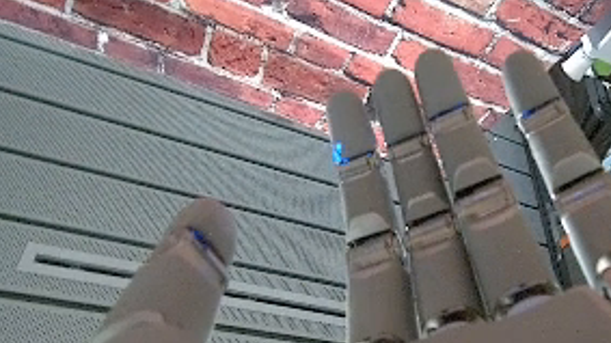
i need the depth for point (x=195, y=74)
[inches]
It's roughly 35.0 in from the lens.
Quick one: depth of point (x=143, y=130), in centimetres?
It's about 80.0 cm away.
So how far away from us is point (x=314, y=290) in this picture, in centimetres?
73.1 cm, roughly.
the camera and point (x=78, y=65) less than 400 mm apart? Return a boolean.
false
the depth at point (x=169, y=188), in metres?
The depth is 0.754 m.
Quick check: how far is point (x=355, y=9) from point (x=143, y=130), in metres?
Approximately 0.367 m.
